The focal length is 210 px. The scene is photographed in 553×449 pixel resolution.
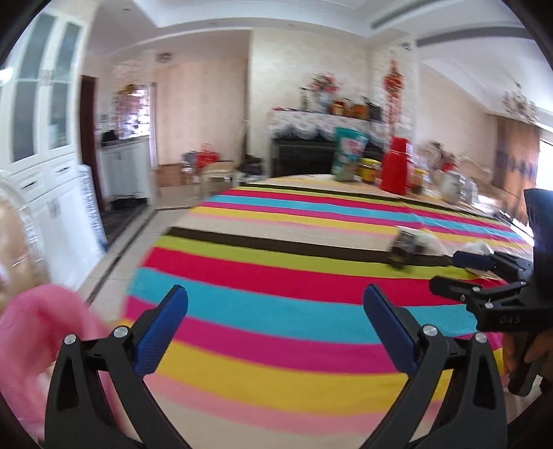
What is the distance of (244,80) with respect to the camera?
3.156 metres

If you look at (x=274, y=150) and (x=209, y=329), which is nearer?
(x=209, y=329)

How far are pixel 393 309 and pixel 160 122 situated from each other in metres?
4.450

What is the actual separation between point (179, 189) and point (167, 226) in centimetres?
143.0

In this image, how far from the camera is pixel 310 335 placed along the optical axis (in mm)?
217

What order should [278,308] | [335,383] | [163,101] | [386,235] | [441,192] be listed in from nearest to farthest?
1. [335,383]
2. [278,308]
3. [386,235]
4. [441,192]
5. [163,101]

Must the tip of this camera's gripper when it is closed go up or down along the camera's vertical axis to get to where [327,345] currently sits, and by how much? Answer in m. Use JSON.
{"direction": "down", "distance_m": 0.095}

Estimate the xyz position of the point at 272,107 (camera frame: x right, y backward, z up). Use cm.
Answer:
(-4.3, -238.2, 150.2)

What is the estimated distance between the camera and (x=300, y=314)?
247mm

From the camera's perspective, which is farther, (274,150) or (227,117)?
(227,117)

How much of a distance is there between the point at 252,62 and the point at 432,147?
3070mm

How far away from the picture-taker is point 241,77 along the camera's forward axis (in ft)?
10.270

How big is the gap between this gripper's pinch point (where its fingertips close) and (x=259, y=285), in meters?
0.172

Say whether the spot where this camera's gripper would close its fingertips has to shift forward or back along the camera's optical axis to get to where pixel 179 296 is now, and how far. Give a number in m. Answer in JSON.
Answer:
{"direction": "back", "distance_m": 0.032}

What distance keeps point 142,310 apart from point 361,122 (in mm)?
2777

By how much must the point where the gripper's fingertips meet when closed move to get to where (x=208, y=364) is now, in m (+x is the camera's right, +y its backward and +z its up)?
(-0.068, -0.046, -0.105)

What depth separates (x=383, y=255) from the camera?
0.367 meters

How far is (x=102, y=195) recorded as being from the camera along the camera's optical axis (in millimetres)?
2364

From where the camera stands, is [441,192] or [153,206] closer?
[441,192]

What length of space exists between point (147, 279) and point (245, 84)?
12.982 feet

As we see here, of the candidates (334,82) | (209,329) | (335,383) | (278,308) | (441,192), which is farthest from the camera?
(334,82)

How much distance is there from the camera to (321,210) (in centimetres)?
56.0

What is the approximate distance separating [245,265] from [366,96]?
10.202 ft

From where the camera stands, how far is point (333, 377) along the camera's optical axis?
16.6cm

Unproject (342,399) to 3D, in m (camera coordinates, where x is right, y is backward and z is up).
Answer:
(0.062, -0.142, -0.159)

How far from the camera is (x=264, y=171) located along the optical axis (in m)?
2.520

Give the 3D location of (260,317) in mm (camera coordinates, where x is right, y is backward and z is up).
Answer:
(-19, -240, -109)
